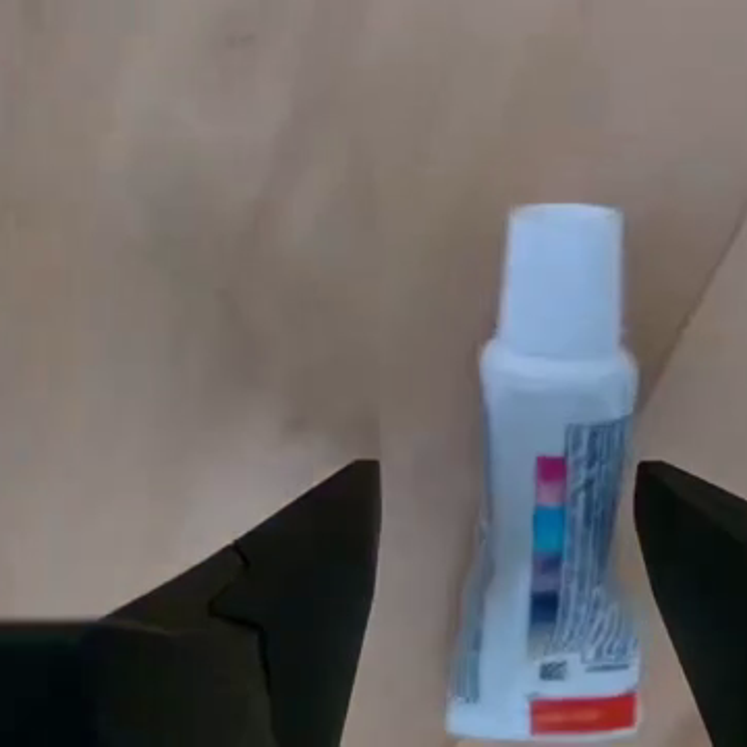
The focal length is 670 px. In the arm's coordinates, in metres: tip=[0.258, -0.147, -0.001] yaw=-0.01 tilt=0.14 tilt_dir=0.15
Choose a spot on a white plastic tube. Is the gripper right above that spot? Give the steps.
White plastic tube: at (555, 478)
Going straight down, the gripper lands at: (514, 497)
Gap right in the picture ≈ 0.003 m
Gap up in the picture ≈ 0.008 m
Picture right, in the arm's axes = (cos(yaw), sin(yaw)) = (cos(-0.01), sin(-0.01)) = (1.000, -0.010)
Picture up, in the arm's axes = (-sin(yaw), cos(yaw)) = (0.010, 1.000)
Move = gap right × picture right + gap up × picture up = 0.003 × (1.000, -0.010) + 0.008 × (0.010, 1.000) = (0.003, 0.008) m
Goal = tip + move = (0.258, -0.147) + (0.003, 0.008) = (0.261, -0.139) m
Length of the move = √(0.003² + 0.008²) = 0.009 m
Lined up (within 0.02 m)? 0.009 < 0.02, so yes
